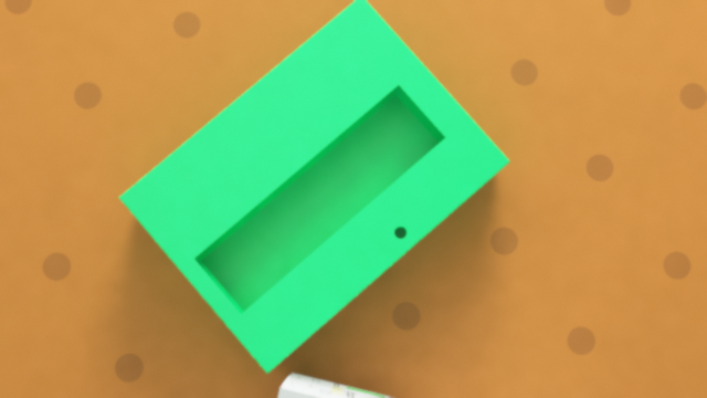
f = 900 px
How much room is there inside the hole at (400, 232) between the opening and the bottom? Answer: 8 mm.
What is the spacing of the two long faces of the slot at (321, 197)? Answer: 30 mm.
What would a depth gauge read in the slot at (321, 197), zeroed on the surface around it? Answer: 18 mm.
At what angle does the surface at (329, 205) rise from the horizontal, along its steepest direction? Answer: 0 deg.
